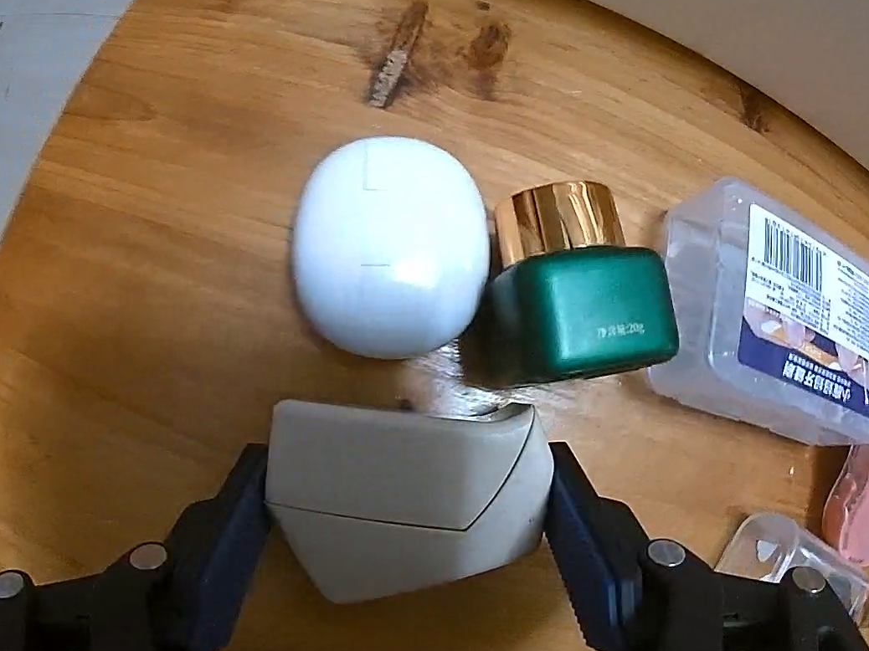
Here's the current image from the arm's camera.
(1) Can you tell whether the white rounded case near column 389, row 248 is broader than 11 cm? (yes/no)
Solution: no
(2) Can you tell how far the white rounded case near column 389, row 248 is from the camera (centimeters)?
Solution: 10.5 cm
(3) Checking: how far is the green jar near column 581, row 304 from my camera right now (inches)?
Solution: 3.7 in
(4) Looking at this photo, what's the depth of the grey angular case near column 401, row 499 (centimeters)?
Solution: 9.5 cm
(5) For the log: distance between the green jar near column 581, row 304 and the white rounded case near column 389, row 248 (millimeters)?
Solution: 40 mm
